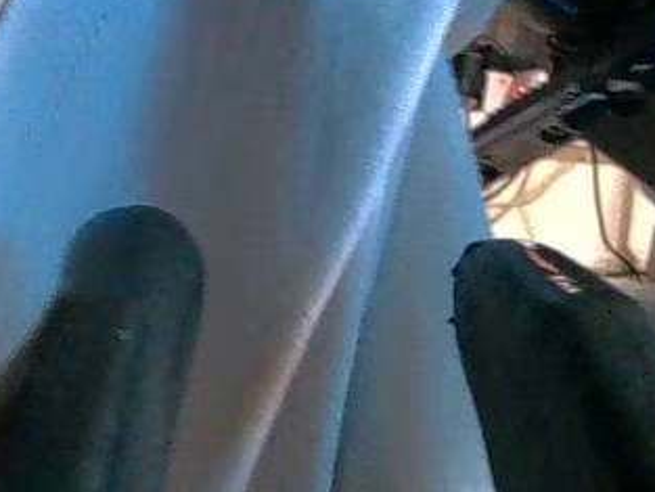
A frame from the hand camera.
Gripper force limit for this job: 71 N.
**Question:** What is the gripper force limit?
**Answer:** 71 N

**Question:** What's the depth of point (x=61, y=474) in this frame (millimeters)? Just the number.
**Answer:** 61

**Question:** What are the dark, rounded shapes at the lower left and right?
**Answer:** Probably the gripper's fingers

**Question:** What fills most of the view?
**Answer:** A smooth, bluish-grey surface with a crease or ridge

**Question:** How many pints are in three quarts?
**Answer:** There are six pints in three quarts.

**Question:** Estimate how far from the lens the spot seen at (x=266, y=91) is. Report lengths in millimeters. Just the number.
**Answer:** 122

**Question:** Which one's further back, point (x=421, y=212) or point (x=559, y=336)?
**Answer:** point (x=421, y=212)

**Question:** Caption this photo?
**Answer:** Two dark gripper fingers in front of a bluish-grey surface with a bright diagonal line.

